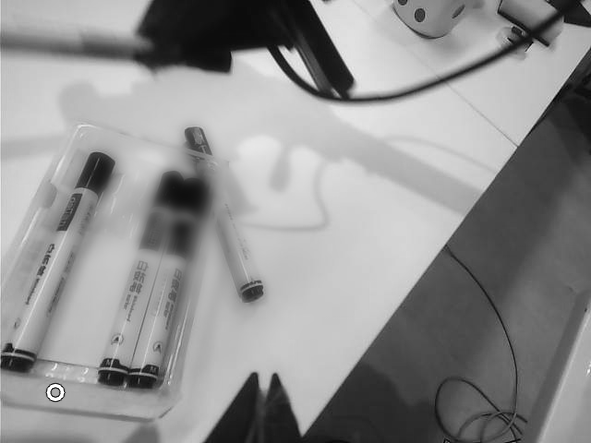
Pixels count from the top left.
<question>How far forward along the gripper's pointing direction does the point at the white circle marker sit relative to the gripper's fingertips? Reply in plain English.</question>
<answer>About 7 cm, forward only.</answer>
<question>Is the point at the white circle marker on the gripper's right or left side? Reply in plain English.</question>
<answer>Easy: left.</answer>
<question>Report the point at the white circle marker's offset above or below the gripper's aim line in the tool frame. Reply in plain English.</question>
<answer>Approximately 9 cm down.</answer>
